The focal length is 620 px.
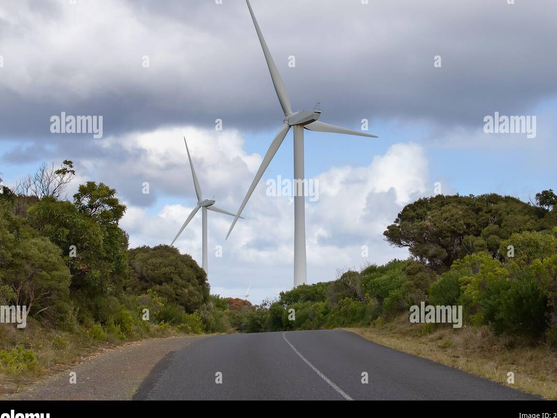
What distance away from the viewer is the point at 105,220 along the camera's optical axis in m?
25.9

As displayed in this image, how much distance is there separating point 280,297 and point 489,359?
157ft

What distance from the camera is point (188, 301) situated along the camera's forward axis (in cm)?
4661

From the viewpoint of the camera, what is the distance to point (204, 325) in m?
46.4

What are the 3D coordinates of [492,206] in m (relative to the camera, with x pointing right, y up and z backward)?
(16.35, 0.19, -47.02)

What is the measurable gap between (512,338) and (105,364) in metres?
11.7

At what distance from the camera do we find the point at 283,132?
164 feet

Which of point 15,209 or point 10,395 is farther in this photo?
point 15,209

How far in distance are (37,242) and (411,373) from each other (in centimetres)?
1278

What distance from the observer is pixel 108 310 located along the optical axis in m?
25.3

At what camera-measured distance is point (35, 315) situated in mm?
19744

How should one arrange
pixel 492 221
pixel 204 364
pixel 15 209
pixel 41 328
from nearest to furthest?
pixel 204 364 < pixel 41 328 < pixel 15 209 < pixel 492 221

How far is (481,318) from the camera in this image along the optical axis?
20.7 m

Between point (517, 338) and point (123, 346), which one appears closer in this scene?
point (517, 338)

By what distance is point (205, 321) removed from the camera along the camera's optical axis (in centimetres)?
4739

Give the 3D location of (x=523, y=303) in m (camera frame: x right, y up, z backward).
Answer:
(7.01, -2.70, -17.54)

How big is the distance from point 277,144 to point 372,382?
37068 mm

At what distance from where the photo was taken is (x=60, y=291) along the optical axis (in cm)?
2050

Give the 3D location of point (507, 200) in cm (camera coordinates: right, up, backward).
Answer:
(1845, 71, -4944)

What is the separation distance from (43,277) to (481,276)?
15037 millimetres
